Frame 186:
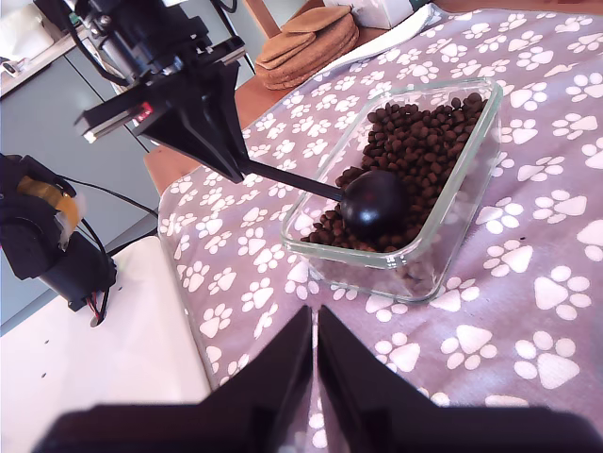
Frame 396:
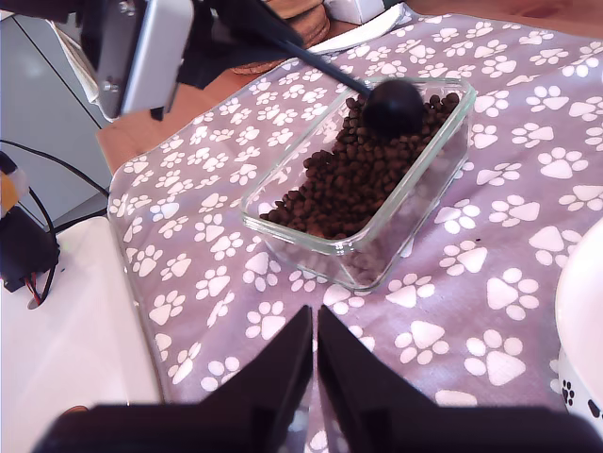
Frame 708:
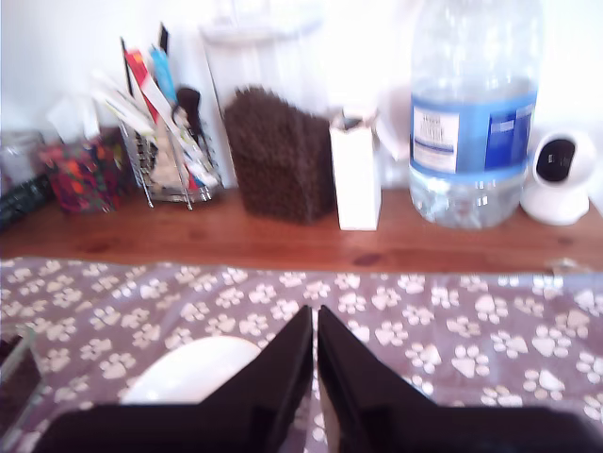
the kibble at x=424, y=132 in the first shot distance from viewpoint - 34.3 centimeters
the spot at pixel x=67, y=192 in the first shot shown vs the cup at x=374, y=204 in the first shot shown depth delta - 15.4 centimeters
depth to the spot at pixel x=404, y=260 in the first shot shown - 24.9 centimeters
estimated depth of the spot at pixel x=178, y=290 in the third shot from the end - 43.6 centimeters
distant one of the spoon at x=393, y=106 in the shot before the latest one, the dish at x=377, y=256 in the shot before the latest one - the spoon
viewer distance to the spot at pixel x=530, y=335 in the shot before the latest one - 24.2 centimeters
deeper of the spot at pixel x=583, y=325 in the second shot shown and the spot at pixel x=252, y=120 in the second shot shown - the spot at pixel x=252, y=120 in the second shot shown
